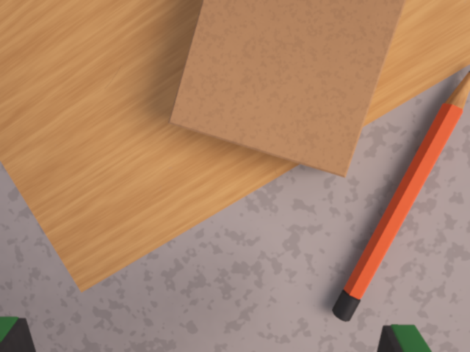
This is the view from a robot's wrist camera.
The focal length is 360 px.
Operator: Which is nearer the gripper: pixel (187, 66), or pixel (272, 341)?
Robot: pixel (272, 341)
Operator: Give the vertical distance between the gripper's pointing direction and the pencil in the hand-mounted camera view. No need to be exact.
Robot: up: 2cm
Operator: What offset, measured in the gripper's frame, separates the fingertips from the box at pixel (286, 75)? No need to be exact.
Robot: right: 3cm, up: 7cm, forward: 6cm
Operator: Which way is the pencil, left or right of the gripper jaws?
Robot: right
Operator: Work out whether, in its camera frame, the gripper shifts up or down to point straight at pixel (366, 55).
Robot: up
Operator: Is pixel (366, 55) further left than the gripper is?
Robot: no
